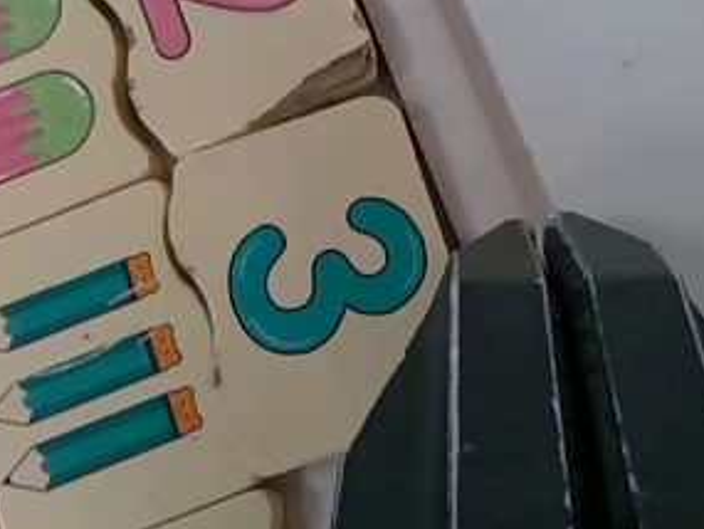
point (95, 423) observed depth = 0.106 m
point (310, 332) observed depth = 0.103 m
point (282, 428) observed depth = 0.102 m
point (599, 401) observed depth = 0.071 m
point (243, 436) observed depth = 0.103 m
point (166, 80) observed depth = 0.109 m
